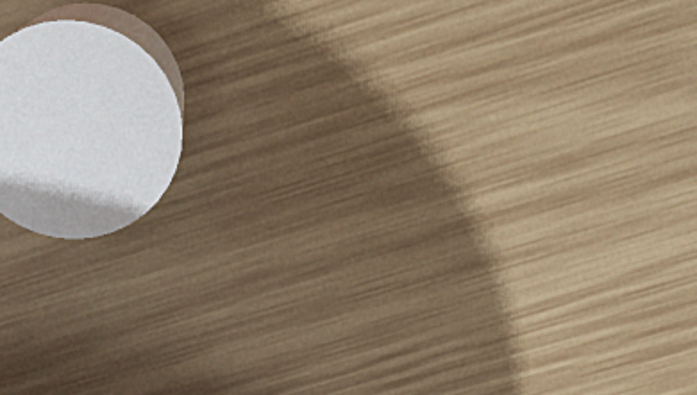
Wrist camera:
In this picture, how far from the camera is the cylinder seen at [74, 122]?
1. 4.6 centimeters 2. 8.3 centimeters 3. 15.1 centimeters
3. 15.1 centimeters
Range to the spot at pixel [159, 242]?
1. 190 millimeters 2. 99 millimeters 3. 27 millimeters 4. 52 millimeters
1. 190 millimeters
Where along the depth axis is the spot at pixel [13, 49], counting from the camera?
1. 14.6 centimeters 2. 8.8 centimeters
1. 14.6 centimeters
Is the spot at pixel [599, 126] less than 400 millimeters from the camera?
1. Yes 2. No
1. Yes
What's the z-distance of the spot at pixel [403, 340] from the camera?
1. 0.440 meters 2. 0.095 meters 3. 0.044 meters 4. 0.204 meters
4. 0.204 meters
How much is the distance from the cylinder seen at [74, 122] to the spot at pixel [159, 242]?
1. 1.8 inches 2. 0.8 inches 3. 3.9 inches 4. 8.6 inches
1. 1.8 inches
